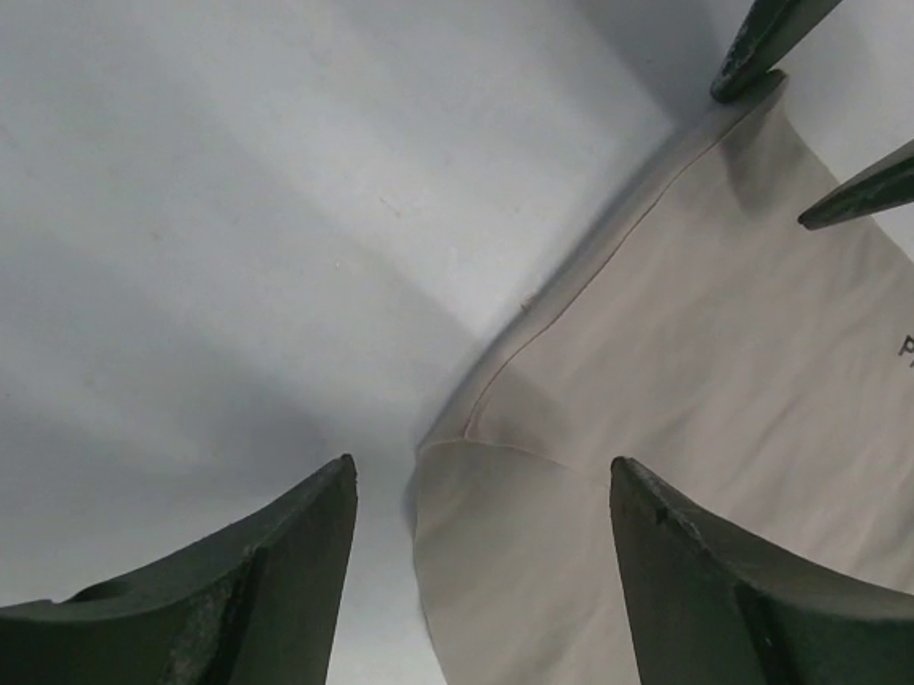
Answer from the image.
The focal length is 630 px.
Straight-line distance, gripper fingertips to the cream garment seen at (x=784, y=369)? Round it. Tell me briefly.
Approximately 0.11 metres.

